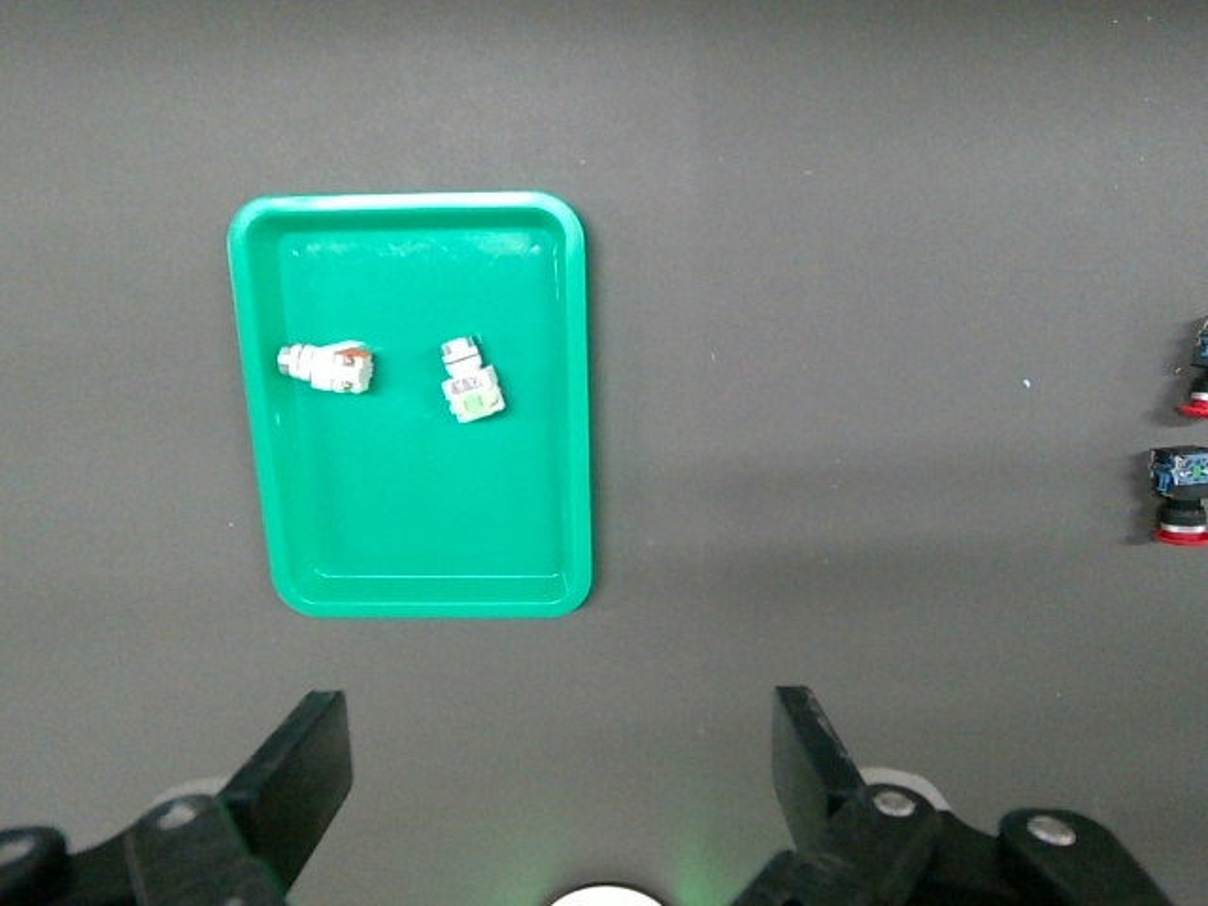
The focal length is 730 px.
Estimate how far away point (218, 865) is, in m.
0.093
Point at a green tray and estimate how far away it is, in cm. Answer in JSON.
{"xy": [404, 510], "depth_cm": 61.3}
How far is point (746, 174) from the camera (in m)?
0.543
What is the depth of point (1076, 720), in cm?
64.4
